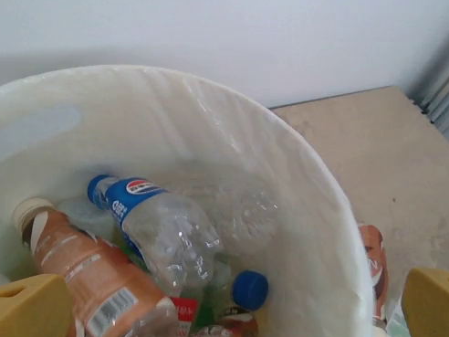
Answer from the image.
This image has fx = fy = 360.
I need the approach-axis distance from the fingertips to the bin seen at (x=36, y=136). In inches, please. Around 6.6 in.
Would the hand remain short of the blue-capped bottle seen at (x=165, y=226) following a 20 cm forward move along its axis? No.
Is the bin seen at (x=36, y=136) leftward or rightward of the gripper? Left.
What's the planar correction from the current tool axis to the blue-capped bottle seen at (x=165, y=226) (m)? 0.043 m left / 0.069 m down.
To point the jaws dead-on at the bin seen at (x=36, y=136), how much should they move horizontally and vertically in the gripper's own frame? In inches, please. 5.6 in left / 1.1 in down.
